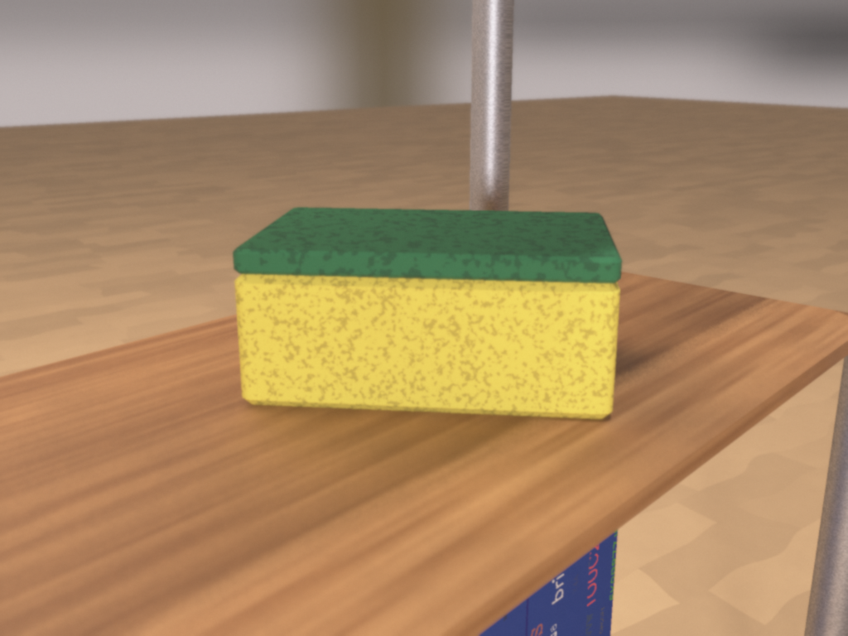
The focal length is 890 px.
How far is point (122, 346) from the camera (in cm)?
26.2
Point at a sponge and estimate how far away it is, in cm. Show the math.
Position in the image: (431, 311)
Edge pixels: (236, 300), (618, 316)
Size in the image = √((618 - 236)² + (316 - 300)²) = 382 px
Real size ≈ 8.8 cm
Distance = focal length × real size / size in the image = 890 × 8.8 / 382 = 20.5 cm
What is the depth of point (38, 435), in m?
0.20
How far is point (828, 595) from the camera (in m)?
0.31
